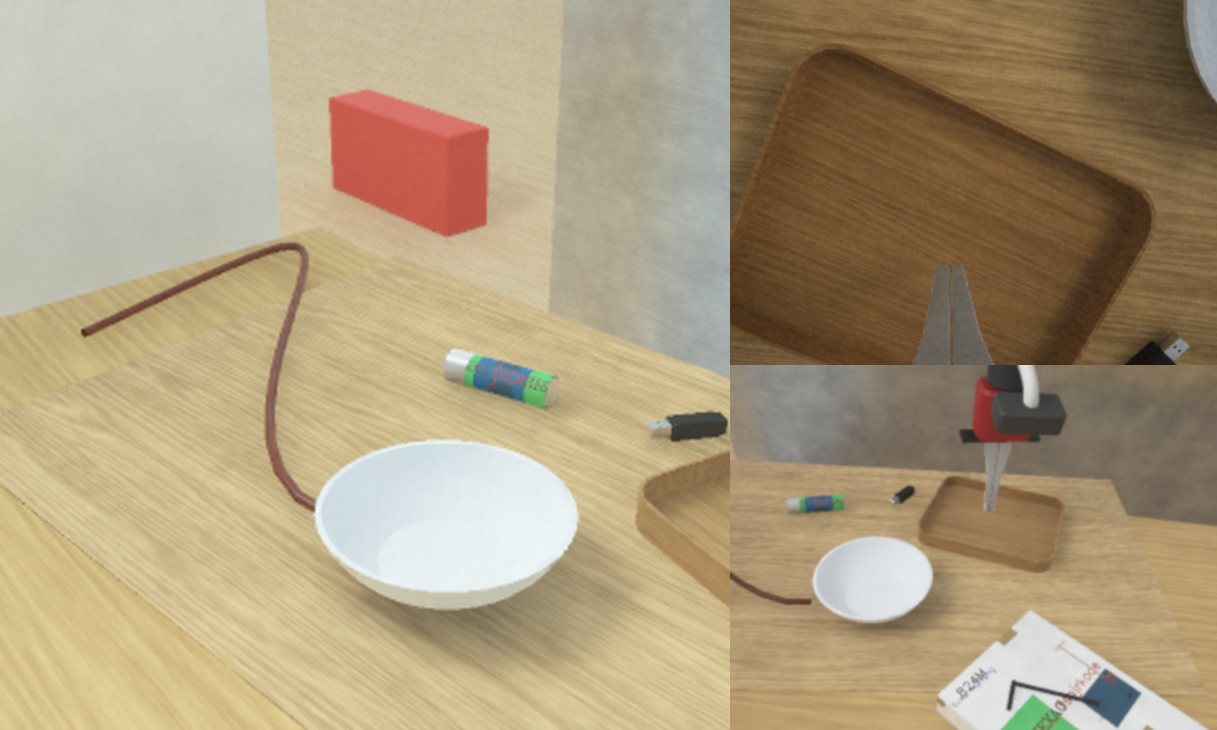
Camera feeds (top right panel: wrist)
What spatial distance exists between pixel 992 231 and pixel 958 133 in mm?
52

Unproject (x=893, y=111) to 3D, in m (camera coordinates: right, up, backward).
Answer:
(-0.037, 0.033, -0.175)

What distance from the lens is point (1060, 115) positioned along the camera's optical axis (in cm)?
18.5

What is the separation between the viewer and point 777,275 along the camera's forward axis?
0.187 meters

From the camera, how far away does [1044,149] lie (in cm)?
18.5

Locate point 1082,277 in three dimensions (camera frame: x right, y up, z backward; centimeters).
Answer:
(5.6, -4.9, -20.1)

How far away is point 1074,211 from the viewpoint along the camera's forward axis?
19.3 centimetres

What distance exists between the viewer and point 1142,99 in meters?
0.187

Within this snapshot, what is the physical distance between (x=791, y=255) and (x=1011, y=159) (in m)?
0.119

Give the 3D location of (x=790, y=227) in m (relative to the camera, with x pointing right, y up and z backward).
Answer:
(-0.090, -0.022, -0.182)

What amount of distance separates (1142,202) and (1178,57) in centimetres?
7.1

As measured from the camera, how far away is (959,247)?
19.2 centimetres

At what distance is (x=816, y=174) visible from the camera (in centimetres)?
17.8

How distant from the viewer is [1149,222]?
0.182 metres

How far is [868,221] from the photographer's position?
0.185 m
